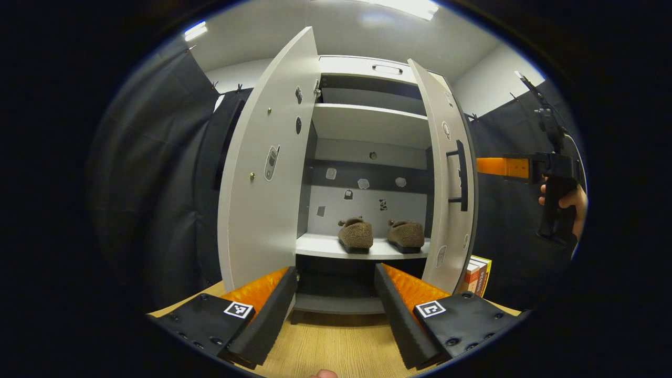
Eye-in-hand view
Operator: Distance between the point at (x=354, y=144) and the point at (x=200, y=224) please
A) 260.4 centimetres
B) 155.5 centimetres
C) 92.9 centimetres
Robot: C
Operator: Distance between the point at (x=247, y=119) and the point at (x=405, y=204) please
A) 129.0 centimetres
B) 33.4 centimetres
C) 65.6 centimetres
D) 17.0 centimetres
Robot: C
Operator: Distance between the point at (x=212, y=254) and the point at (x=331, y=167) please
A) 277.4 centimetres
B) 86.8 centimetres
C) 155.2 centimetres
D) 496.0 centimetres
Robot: B
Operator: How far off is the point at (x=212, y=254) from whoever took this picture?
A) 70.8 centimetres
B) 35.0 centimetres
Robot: A
